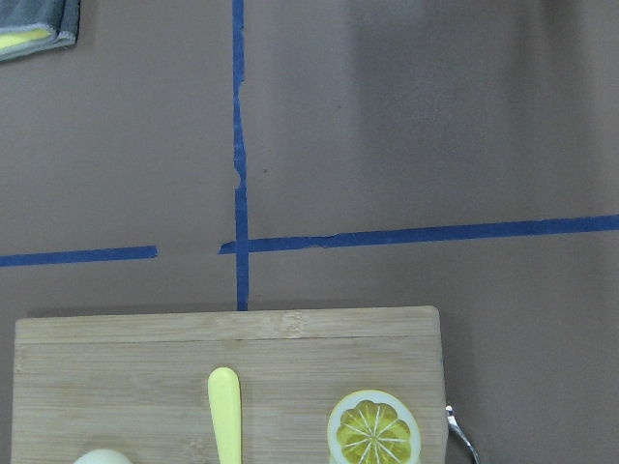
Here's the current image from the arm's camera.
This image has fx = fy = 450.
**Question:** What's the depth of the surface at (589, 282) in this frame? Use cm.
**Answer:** 28.9 cm.

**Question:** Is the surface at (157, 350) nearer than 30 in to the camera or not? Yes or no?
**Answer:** Yes.

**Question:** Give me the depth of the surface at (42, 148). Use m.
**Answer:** 0.392 m.

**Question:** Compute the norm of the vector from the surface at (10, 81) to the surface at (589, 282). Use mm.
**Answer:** 501 mm.

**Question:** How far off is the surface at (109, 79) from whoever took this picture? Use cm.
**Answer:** 38.4 cm.

